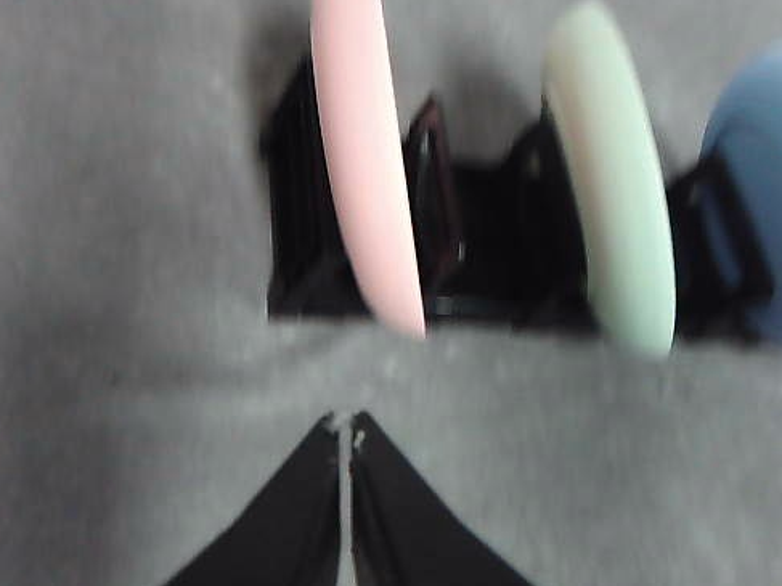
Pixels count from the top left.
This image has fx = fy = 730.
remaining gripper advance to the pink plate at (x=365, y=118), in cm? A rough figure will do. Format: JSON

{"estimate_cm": 17}

